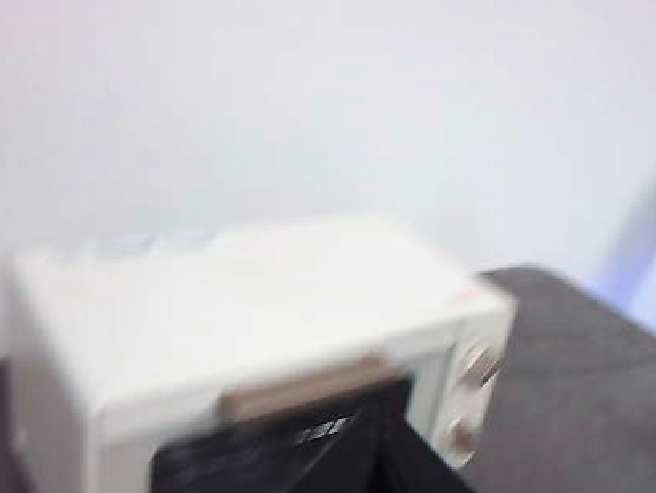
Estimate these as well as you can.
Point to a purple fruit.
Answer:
not found
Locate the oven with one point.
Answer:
<239, 365>
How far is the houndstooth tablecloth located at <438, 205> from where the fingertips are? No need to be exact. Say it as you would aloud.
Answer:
not visible
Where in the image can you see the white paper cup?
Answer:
no white paper cup in view
